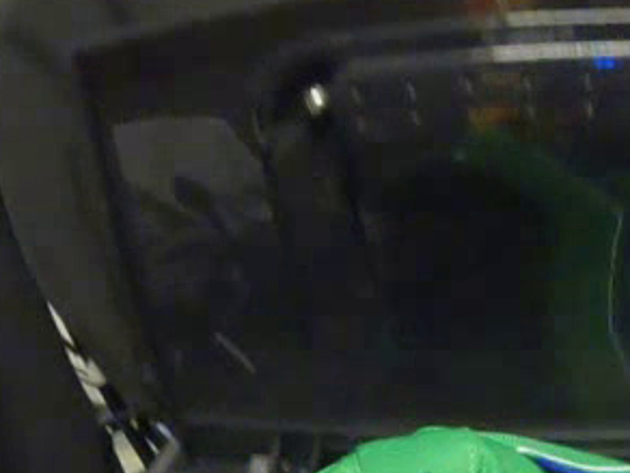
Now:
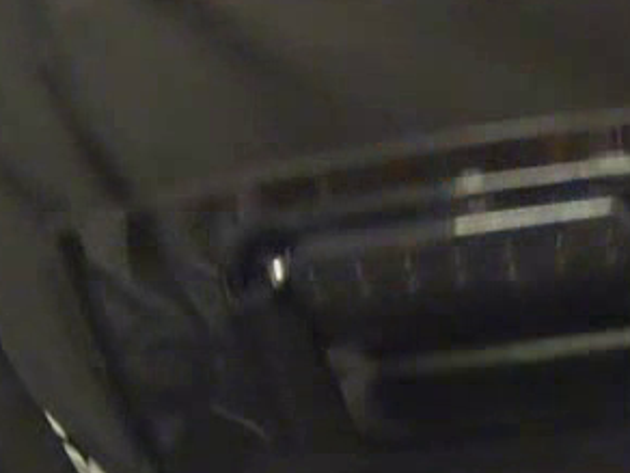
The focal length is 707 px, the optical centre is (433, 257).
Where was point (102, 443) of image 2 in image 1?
[103, 339]
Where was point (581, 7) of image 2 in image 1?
out of view
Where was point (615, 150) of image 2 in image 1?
out of view
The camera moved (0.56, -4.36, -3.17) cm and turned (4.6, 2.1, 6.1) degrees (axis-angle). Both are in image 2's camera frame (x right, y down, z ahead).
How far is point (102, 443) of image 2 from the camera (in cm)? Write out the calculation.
Match in image 1: (103, 339)
Lens distortion: too large to triangulate
Depth ~ 79.2 cm
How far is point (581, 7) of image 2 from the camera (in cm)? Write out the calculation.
Match in image 1: out of view, so can't triangulate
Depth ~ 55.3 cm
